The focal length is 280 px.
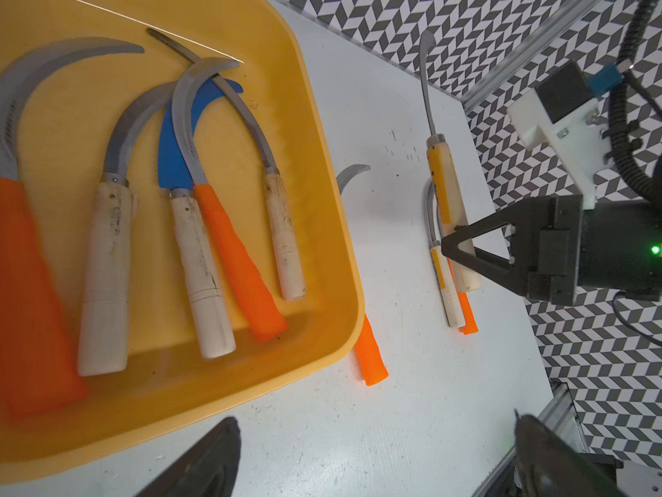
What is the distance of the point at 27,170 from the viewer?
0.718ft

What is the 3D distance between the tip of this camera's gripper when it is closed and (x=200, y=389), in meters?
0.146

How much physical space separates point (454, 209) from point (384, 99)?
0.336 m

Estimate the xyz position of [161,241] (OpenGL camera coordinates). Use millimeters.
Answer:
(-140, 5, -247)

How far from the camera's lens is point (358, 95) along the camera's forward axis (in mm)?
461

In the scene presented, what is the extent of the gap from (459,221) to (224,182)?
23.0 cm

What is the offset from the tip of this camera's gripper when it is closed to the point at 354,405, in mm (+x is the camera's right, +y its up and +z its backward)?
(18, -108, -205)

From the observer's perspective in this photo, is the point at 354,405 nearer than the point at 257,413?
No

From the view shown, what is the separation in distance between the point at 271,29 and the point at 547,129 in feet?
0.902

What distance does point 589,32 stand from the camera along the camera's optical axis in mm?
524

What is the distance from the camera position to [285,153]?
321 mm

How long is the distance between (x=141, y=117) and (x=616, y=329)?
82.2 cm

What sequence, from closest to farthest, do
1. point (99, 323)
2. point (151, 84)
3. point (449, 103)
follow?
point (99, 323) → point (151, 84) → point (449, 103)

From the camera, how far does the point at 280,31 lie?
0.980 feet

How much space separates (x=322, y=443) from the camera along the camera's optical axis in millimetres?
269

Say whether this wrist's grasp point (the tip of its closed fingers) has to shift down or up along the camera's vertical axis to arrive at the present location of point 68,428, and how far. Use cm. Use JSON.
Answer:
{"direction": "down", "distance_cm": 3.9}

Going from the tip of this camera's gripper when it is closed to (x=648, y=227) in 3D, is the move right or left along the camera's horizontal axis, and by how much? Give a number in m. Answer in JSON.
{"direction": "right", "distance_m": 0.179}

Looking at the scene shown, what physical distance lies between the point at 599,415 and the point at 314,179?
75.2 centimetres

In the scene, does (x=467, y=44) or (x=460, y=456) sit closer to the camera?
(x=460, y=456)

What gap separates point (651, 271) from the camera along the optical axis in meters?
0.149

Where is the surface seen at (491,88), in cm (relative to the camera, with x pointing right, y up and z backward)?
(40.0, 37.1, -67.0)

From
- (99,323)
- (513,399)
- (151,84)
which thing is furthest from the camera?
(513,399)

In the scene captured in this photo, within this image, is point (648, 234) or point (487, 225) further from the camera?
point (487, 225)

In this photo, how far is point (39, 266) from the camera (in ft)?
0.656

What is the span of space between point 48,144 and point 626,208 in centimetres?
40.1

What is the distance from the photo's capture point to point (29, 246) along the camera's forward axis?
0.201 m

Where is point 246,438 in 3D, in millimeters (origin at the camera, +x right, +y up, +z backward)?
(-71, -152, -238)
